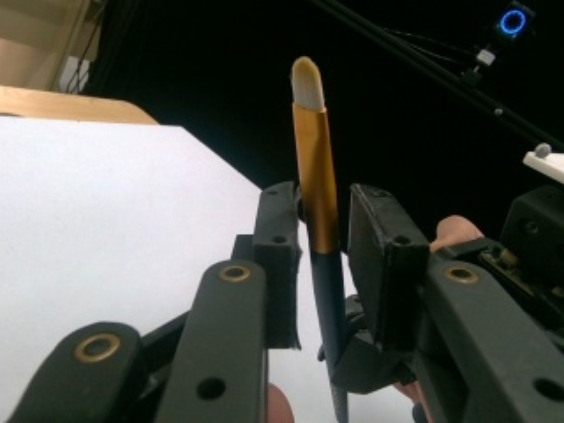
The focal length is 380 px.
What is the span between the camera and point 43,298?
8.96 inches

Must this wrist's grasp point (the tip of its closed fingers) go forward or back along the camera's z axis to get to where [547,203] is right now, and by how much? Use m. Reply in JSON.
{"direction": "forward", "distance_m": 0.043}

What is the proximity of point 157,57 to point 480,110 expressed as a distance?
107.9 cm

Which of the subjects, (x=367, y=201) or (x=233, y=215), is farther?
(x=233, y=215)

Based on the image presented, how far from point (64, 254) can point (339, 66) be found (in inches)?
42.04

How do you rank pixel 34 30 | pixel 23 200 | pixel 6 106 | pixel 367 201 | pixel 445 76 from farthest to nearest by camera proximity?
pixel 34 30
pixel 445 76
pixel 6 106
pixel 23 200
pixel 367 201

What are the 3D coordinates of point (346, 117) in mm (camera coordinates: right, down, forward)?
(199, -292, 1181)

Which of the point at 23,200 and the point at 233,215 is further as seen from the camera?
the point at 233,215

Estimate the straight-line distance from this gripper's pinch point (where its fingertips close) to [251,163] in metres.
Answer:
1.213

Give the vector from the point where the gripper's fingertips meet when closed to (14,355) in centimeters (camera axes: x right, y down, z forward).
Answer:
(-14.5, 7.0, 8.1)

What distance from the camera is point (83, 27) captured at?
5.293 feet

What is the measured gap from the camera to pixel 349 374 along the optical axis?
0.424 feet

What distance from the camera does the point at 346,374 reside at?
0.129m

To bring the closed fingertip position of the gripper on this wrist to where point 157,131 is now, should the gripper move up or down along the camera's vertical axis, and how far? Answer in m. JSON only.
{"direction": "up", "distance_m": 0.115}

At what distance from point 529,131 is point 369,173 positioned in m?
0.435

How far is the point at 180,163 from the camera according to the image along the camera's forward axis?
19.71 inches

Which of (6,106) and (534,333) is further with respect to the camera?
(6,106)

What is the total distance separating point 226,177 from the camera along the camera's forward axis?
54.6 cm

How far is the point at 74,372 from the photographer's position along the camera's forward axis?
0.051 meters

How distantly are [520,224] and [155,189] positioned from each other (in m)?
0.343

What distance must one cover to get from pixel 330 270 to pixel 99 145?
39.1 centimetres

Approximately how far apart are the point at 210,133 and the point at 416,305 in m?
1.329

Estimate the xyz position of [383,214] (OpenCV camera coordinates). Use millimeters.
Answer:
(24, 1, 92)

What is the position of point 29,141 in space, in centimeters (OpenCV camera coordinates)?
(-23.1, -6.4, 35.0)

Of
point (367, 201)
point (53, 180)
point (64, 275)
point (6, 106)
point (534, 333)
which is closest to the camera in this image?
point (534, 333)

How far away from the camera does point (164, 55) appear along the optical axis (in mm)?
1364

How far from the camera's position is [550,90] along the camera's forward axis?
980mm
